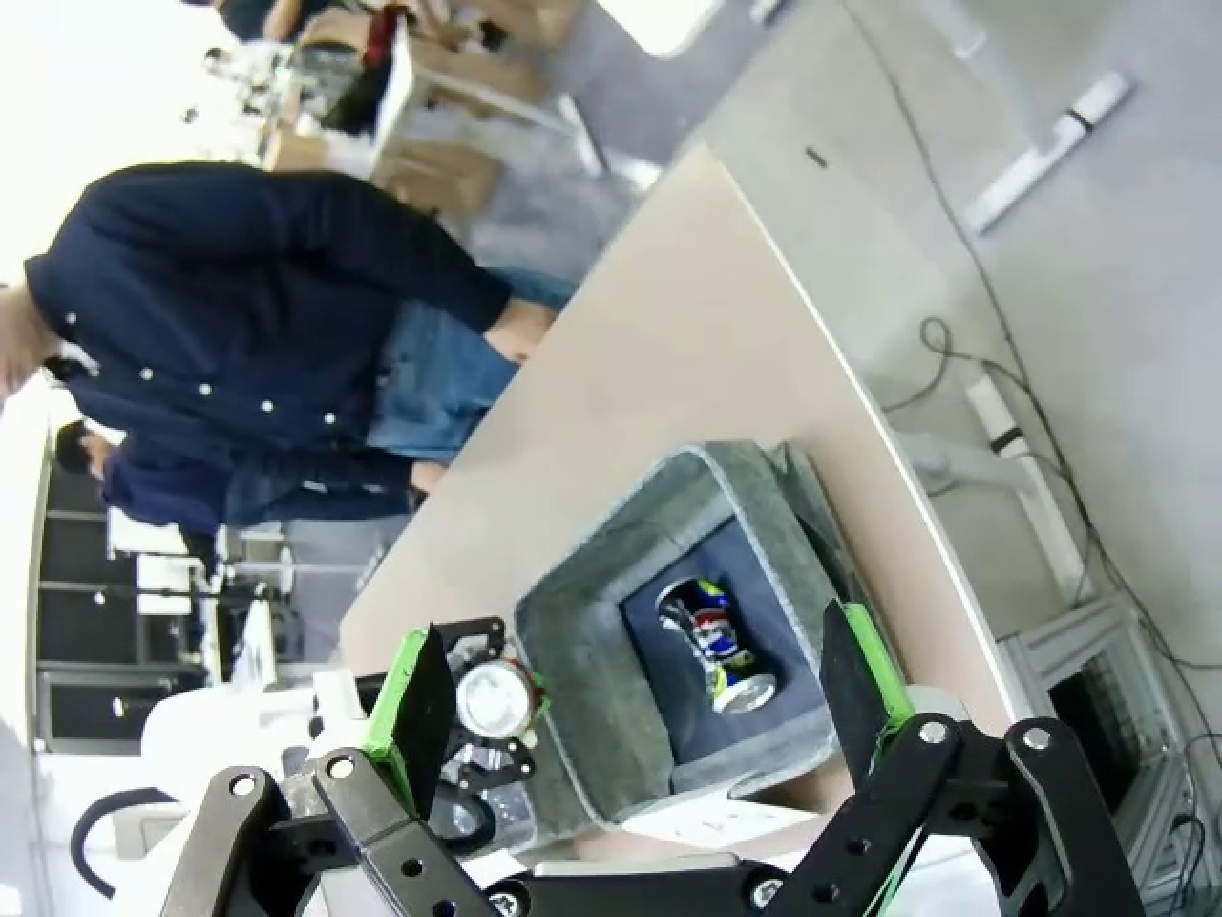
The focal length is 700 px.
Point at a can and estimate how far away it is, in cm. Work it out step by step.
Pixel: (694, 610)
Edges: (677, 580), (755, 709)
Size in the image = sqrt((755 - 677)**2 + (709 - 580)**2) = 151 px
Real size ~ 11.9 cm
Depth = focal length * real size / size in the image = 700 * 11.9 / 151 = 55.2 cm
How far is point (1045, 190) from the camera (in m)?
1.066
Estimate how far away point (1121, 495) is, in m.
0.944
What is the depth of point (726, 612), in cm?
53.3
